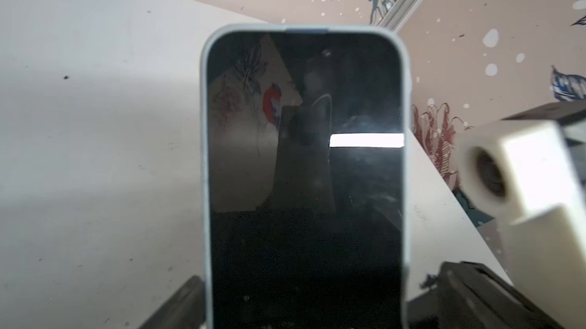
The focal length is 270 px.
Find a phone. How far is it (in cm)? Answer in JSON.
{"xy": [306, 90], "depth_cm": 9.2}
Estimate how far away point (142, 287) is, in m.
0.20
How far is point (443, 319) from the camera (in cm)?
8.9
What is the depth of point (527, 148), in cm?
8.5
